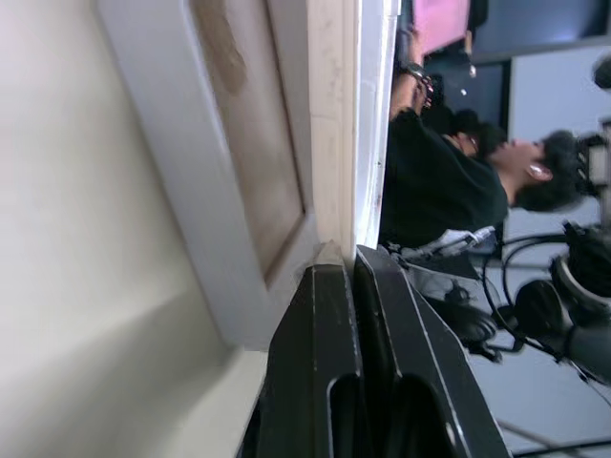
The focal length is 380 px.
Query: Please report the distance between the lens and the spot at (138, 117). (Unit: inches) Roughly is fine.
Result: 4 inches
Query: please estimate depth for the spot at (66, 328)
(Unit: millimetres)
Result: 75 millimetres
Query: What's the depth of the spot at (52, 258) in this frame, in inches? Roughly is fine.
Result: 3 inches
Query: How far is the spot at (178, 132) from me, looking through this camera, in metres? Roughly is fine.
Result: 0.09 metres
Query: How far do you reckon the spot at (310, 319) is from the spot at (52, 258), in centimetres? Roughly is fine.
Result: 5 centimetres
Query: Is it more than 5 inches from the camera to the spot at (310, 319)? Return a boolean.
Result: False
